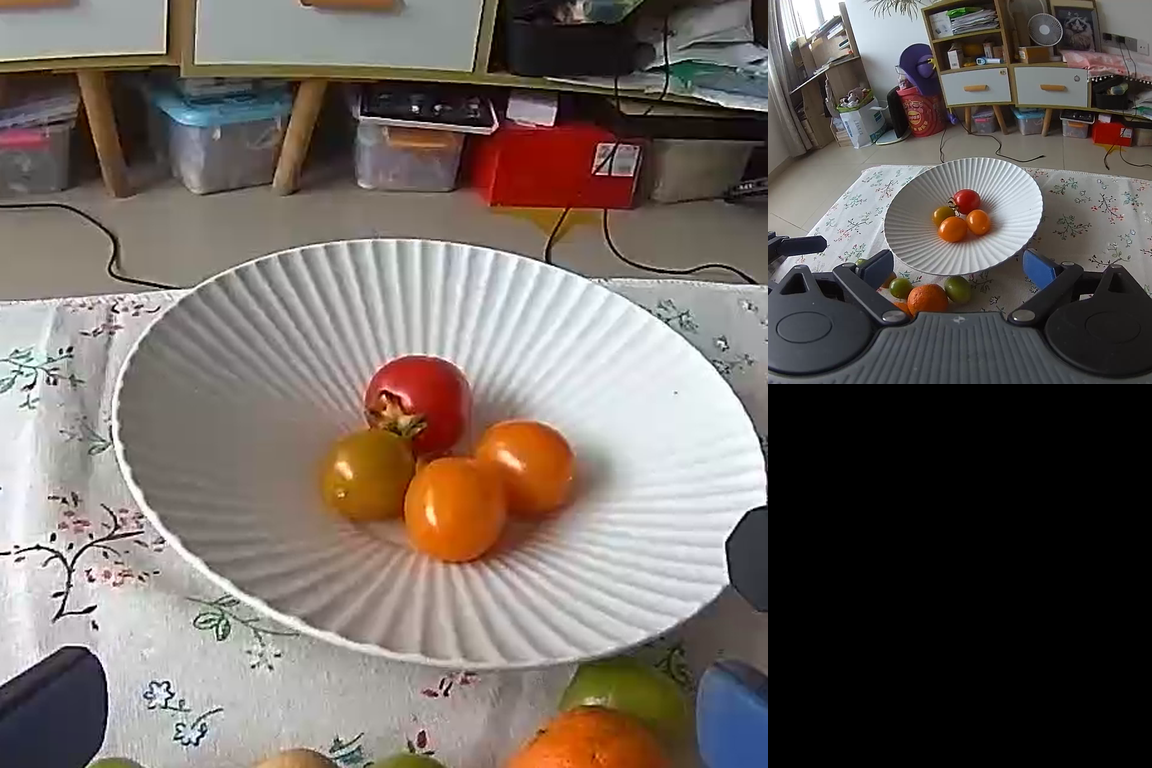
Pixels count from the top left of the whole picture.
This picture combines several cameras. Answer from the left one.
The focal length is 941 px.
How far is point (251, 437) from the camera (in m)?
0.30
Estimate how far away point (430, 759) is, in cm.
22.1
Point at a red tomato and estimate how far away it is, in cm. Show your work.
Location: (425, 401)
Edges: (378, 370), (465, 431)
Apparent size = √((465 - 378)² + (431 - 370)²) = 106 px
True size ≈ 3.5 cm
Distance from the camera = focal length · true size / apparent size = 941 · 3.5 / 106 = 31.1 cm
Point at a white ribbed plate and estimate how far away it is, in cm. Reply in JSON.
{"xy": [231, 342], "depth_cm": 32.3}
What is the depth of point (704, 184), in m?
1.34
